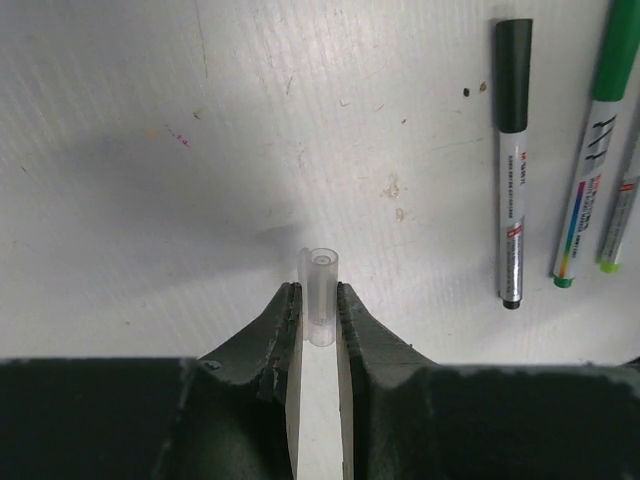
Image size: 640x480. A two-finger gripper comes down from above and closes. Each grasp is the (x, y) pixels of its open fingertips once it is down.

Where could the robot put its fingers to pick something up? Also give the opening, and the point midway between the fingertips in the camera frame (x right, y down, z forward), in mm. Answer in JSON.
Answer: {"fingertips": [[475, 201], [535, 177]], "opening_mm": 32, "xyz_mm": [85, -25, 178]}

